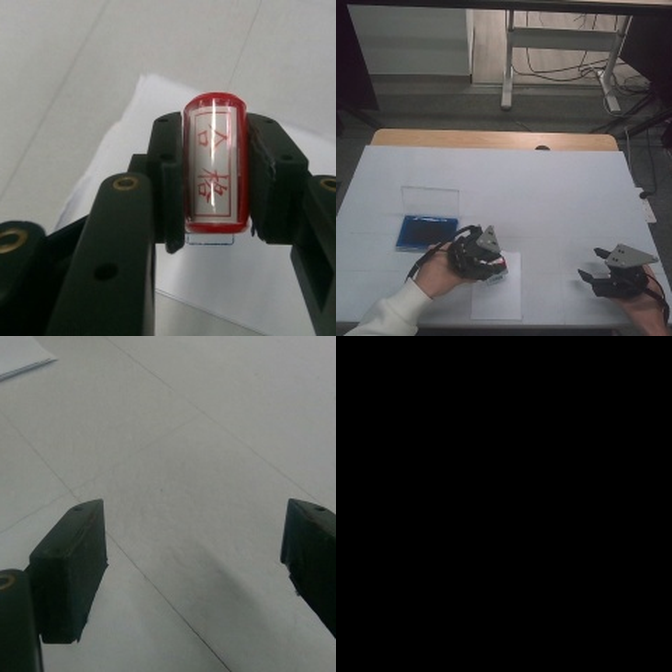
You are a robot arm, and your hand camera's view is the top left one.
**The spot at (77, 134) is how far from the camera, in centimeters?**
It's 17.3 centimeters away.

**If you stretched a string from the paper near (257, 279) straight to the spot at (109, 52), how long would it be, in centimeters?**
Roughly 15.2 centimeters.

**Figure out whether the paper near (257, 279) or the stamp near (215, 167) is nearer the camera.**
The closer one is the stamp.

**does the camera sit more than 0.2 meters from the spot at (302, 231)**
no

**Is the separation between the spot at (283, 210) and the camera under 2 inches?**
no

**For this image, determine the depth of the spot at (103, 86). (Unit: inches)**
Approximately 7.1 inches.

